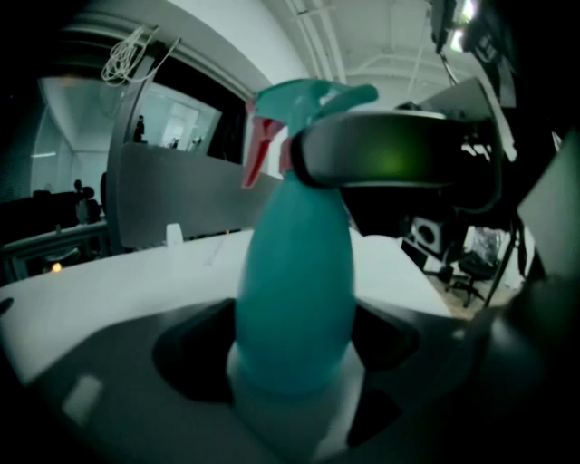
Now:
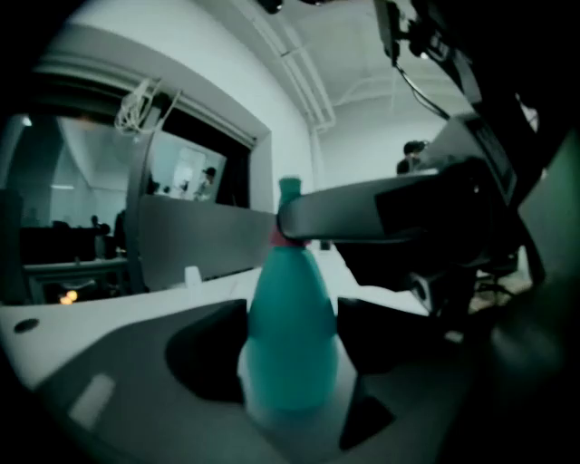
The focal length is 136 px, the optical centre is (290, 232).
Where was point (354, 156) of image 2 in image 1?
hidden
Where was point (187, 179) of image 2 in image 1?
[176, 137]
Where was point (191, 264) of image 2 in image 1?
[174, 221]
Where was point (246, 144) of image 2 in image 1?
[244, 99]
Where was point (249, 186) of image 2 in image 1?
[244, 145]
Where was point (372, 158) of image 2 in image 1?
hidden
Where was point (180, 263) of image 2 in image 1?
[163, 220]
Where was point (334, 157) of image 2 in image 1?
hidden
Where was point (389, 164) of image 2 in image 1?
hidden
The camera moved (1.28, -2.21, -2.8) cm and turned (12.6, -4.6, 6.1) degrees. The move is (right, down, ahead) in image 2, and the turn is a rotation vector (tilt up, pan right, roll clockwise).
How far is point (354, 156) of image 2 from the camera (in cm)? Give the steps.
In image 1: hidden, so can't triangulate
Depth by eye ≈ 195.3 cm
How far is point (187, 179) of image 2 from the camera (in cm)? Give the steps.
In image 1: (176, 137)
Lens distortion: too large to triangulate
Depth by eye ≈ 349.1 cm
